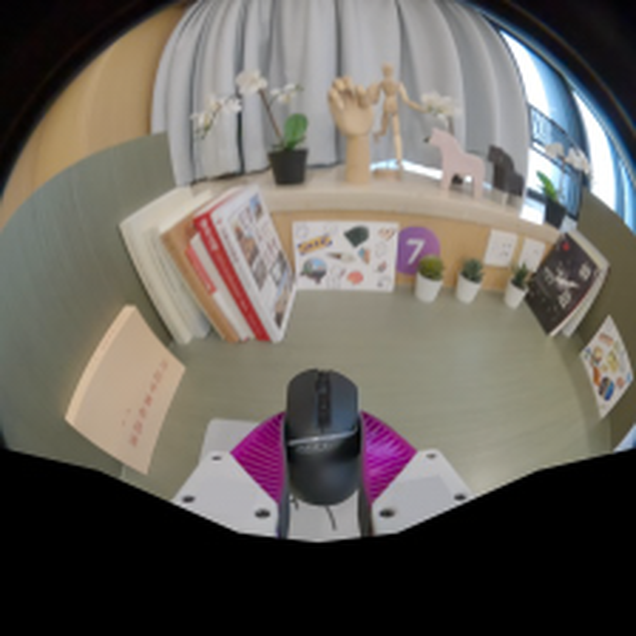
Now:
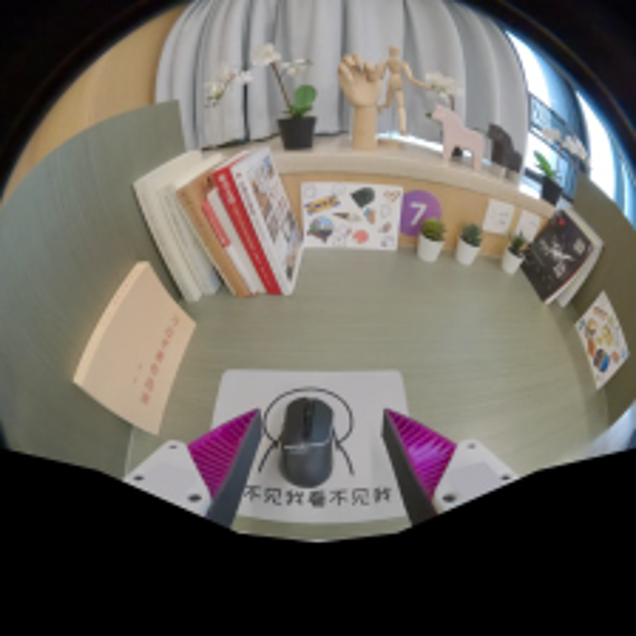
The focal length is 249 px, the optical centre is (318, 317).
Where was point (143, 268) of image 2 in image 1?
[131, 311]
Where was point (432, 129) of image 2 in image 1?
[431, 155]
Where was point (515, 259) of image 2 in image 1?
[518, 292]
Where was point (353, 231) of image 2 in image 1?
[347, 272]
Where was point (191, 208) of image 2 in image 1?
[176, 253]
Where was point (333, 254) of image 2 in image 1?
[327, 296]
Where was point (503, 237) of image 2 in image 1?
[506, 269]
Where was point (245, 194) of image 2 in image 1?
[227, 241]
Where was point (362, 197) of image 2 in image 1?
[356, 236]
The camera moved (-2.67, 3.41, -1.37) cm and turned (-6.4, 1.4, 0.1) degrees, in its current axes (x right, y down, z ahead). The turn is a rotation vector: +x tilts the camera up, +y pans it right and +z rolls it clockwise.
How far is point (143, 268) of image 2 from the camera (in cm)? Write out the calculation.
In image 1: (131, 311)
Lens distortion: too large to triangulate
Estimated depth ≈ 28.9 cm
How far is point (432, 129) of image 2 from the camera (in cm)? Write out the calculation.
In image 1: (431, 155)
Lens distortion: too large to triangulate
Estimated depth ≈ 60.1 cm
